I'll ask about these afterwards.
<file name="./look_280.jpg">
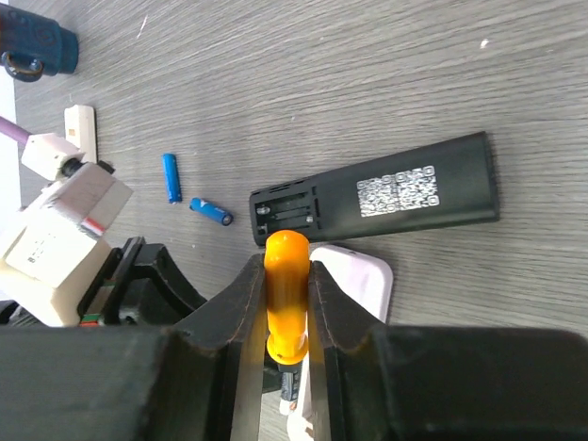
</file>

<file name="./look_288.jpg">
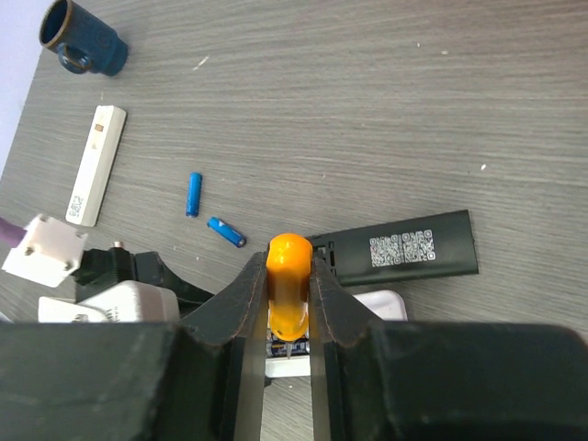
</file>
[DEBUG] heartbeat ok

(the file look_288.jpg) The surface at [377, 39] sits 0.28 m from the camera.
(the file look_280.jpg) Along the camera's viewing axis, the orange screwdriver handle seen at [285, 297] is 0.13 m out.
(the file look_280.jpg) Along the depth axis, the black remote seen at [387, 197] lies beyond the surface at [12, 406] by 0.15 m.
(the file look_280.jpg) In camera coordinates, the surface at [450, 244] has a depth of 0.18 m.
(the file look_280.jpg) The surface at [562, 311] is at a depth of 0.15 m.
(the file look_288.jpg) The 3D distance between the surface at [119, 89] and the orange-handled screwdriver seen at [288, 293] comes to 0.45 m.
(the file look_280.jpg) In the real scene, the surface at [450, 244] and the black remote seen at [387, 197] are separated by 0.04 m, point to point.
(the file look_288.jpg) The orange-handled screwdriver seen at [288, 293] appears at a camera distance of 0.13 m.
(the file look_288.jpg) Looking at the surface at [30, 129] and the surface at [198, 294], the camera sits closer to the surface at [198, 294].
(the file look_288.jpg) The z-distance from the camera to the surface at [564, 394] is 0.03 m.
